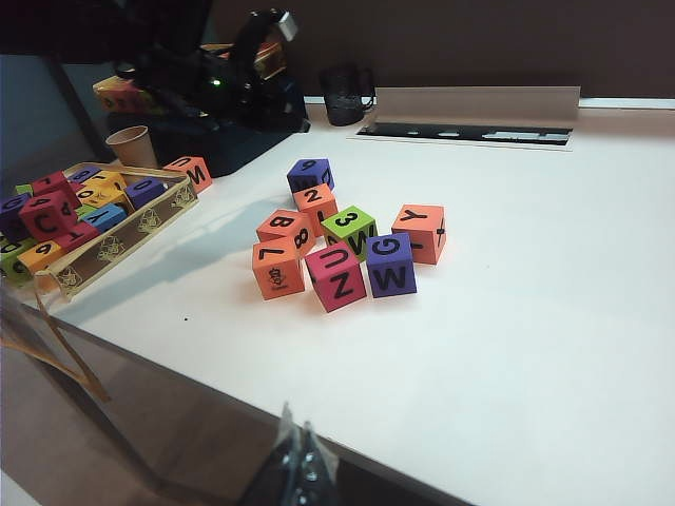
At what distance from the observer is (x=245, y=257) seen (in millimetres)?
659

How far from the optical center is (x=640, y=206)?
0.572 meters

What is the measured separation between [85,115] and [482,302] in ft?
9.476

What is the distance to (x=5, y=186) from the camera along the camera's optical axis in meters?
2.571

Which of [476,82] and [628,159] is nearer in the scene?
[628,159]

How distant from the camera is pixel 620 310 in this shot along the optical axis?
1.501ft

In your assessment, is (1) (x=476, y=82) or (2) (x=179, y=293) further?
(1) (x=476, y=82)

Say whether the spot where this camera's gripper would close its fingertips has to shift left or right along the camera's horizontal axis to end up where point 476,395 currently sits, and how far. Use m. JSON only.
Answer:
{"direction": "right", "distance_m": 0.124}

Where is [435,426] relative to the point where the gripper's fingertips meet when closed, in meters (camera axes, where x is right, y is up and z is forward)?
(0.085, -0.109, 0.307)

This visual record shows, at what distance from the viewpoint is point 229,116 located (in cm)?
52.6

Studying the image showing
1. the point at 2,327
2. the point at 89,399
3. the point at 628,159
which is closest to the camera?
the point at 628,159

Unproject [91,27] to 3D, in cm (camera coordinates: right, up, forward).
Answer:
(-21.5, 19.1, 41.0)

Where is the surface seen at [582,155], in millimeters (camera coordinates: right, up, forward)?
(341, 137, 688)

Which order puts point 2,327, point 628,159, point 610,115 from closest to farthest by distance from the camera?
1. point 628,159
2. point 610,115
3. point 2,327

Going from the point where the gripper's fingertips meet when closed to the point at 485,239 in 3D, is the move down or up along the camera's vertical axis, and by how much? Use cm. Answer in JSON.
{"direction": "up", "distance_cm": 5.1}

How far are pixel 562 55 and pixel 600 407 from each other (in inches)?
23.62

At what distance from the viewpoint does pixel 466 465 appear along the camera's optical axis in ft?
1.217

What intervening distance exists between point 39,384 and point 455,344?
167.9cm

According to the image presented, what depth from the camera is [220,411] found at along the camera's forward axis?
4.559 ft

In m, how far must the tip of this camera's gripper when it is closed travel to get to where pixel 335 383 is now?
0.374

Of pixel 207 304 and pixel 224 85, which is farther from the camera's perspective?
pixel 207 304

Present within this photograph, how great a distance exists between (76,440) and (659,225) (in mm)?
1552

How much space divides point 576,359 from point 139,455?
1128mm

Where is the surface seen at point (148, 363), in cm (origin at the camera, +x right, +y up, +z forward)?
(-22.2, -12.7, 54.8)

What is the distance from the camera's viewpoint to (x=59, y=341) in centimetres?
67.2

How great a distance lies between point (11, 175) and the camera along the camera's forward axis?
2.586 metres

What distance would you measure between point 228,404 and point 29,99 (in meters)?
2.712
